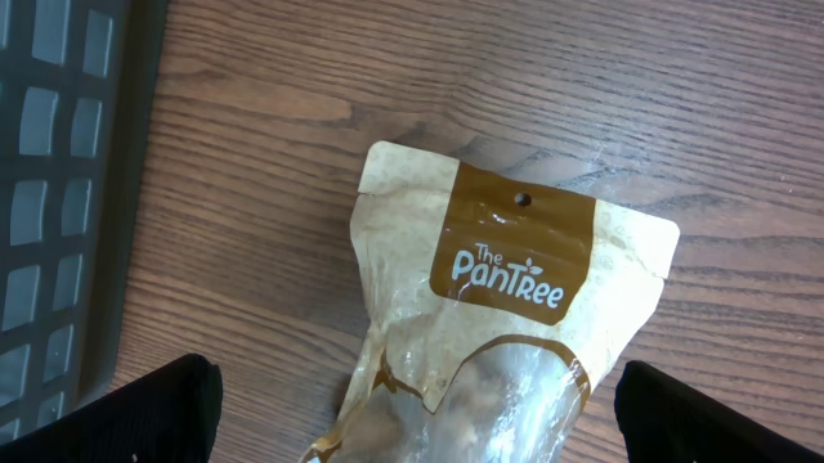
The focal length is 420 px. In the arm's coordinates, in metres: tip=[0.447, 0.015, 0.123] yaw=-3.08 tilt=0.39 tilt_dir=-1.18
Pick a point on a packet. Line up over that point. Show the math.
Packet: pixel (516, 269)
Where the gripper would land: (437, 292)
Offset right in the image ≈ 0.034 m
Offset up in the image ≈ 0.010 m
Image right, in the arm's axes = (cos(yaw), sin(yaw)) = (cos(-3.08), sin(-3.08)) = (-0.998, -0.062)
Image up, in the arm's axes = (-sin(yaw), cos(yaw)) = (0.062, -0.998)
Move = offset right · image right + offset up · image up = 0.034 · (-0.998, -0.062) + 0.010 · (0.062, -0.998) = (-0.033, -0.012) m
Target = tip + move = (0.447, 0.015) + (-0.033, -0.012) = (0.414, 0.003) m
Distance to move = √((-0.033)² + (-0.012)²) = 0.035 m
Lined up before the move (within 0.02 m)? 0.035 ≥ 0.02, so no
